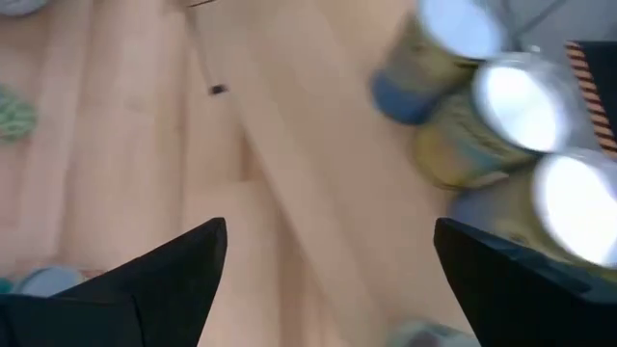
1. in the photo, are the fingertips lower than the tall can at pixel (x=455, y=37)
yes
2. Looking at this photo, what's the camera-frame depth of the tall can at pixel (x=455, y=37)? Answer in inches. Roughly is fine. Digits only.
8
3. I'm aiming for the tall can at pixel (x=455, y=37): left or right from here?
right
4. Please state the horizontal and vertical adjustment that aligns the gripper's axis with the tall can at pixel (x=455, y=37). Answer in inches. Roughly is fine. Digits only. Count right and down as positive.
3, -3
